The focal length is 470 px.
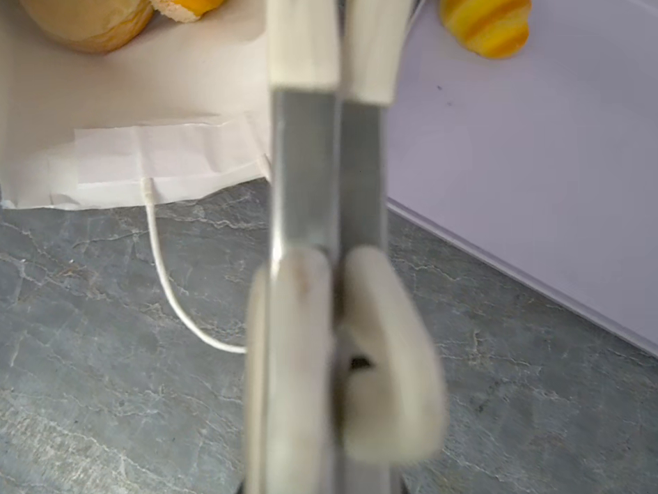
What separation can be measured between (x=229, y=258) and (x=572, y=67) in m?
0.31

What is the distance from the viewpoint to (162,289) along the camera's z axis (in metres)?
0.33

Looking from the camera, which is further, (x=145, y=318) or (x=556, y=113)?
(x=556, y=113)

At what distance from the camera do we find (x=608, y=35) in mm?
390

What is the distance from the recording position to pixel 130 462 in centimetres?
31.1

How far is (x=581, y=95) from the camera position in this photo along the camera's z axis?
0.38m

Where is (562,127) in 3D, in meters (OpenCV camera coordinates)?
(0.184, -0.089, 0.371)

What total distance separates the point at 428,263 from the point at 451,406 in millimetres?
93

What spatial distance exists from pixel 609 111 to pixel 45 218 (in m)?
0.44

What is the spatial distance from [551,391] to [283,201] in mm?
333

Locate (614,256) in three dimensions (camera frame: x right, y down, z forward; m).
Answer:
(0.211, 0.006, 0.353)

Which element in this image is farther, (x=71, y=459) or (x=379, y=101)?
(x=71, y=459)

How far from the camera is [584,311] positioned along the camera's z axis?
342 mm

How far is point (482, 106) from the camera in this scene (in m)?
0.37

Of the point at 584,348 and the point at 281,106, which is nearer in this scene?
the point at 281,106

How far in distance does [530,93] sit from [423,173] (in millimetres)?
111

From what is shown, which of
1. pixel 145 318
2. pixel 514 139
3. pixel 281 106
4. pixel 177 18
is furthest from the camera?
pixel 514 139

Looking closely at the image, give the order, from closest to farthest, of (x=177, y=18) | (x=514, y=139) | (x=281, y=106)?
1. (x=281, y=106)
2. (x=177, y=18)
3. (x=514, y=139)

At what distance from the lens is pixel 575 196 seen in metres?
0.36

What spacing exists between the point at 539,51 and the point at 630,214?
14.1cm

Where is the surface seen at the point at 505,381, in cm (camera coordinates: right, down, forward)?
(12.2, 8.6, 33.4)

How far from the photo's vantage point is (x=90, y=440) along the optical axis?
1.022 ft

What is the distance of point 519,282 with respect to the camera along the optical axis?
13.69 inches
